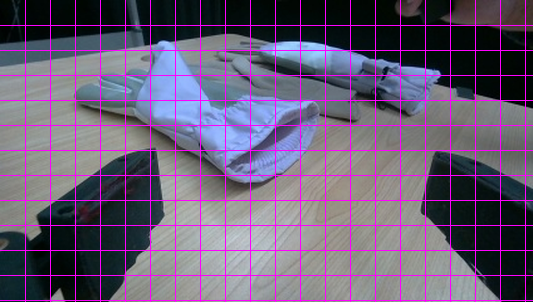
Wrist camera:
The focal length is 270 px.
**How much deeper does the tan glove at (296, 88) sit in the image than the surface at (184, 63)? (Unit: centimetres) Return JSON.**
{"estimate_cm": 7.7}

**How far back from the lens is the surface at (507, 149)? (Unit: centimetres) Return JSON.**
{"estimate_cm": 26.5}

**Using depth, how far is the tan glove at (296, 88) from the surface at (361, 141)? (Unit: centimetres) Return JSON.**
{"estimate_cm": 11.4}

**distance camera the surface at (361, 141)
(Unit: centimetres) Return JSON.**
{"estimate_cm": 26.1}

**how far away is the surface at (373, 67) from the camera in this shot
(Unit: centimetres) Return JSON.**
{"estimate_cm": 32.7}

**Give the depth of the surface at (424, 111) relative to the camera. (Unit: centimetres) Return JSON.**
{"estimate_cm": 33.1}

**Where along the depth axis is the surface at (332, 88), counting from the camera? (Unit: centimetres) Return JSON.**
{"estimate_cm": 33.9}

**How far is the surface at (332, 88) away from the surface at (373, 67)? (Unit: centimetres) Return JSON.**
{"estimate_cm": 5.4}

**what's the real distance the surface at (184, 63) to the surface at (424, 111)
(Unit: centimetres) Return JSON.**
{"estimate_cm": 28.3}

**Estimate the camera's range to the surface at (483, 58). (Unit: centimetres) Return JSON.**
{"estimate_cm": 40.4}

